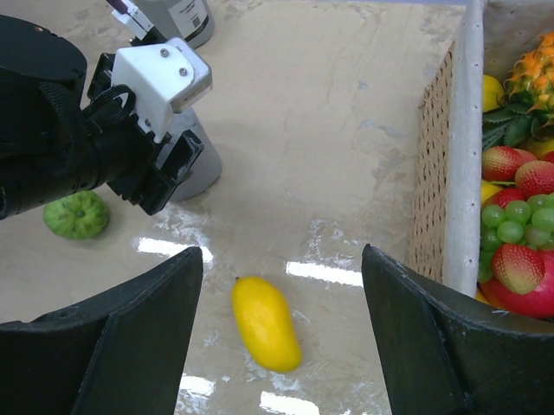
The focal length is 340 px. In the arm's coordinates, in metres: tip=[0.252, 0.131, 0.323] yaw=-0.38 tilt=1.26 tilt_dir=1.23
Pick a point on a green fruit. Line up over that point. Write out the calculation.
Green fruit: pixel (78, 216)
Spot straight below the gripper: (311, 315)
Offset right in the picture ≈ -0.302 m
Offset up in the picture ≈ 0.123 m
Picture right, in the arm's axes = (cos(yaw), sin(yaw)) = (cos(-0.38), sin(-0.38)) = (0.929, -0.371)
Picture up, in the arm's axes = (-sin(yaw), cos(yaw)) = (0.371, 0.929)
Move = offset right × picture right + offset up × picture up = -0.302 × (0.929, -0.371) + 0.123 × (0.371, 0.929) = (-0.235, 0.226) m
Target = tip + move = (0.252, 0.131) + (-0.235, 0.226) = (0.017, 0.357) m
Distance to move = √((-0.235)² + 0.226²) = 0.326 m
Lined up already (within 0.02 m)? 0.326 ≥ 0.02, so no
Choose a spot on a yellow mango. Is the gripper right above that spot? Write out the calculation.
Yellow mango: pixel (260, 306)
Spot straight below the gripper: (311, 315)
Offset right in the picture ≈ -0.055 m
Offset up in the picture ≈ 0.006 m
Picture right, in the arm's axes = (cos(yaw), sin(yaw)) = (cos(-0.38), sin(-0.38)) = (0.929, -0.371)
Picture up, in the arm's axes = (-sin(yaw), cos(yaw)) = (0.371, 0.929)
Move = offset right × picture right + offset up × picture up = -0.055 × (0.929, -0.371) + 0.006 × (0.371, 0.929) = (-0.049, 0.026) m
Target = tip + move = (0.252, 0.131) + (-0.049, 0.026) = (0.203, 0.157) m
Distance to move = √((-0.049)² + 0.026²) = 0.055 m
Lined up (within 0.02 m)? 0.055 ≥ 0.02, so no
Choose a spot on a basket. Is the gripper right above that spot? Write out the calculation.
Basket: pixel (499, 30)
Spot straight below the gripper: (311, 315)
Offset right in the picture ≈ 0.222 m
Offset up in the picture ≈ 0.283 m
Picture right, in the arm's axes = (cos(yaw), sin(yaw)) = (cos(-0.38), sin(-0.38)) = (0.929, -0.371)
Picture up, in the arm's axes = (-sin(yaw), cos(yaw)) = (0.371, 0.929)
Move = offset right × picture right + offset up × picture up = 0.222 × (0.929, -0.371) + 0.283 × (0.371, 0.929) = (0.311, 0.181) m
Target = tip + move = (0.252, 0.131) + (0.311, 0.181) = (0.563, 0.312) m
Distance to move = √(0.311² + 0.181²) = 0.360 m
Lined up (within 0.02 m)? 0.360 ≥ 0.02, so no
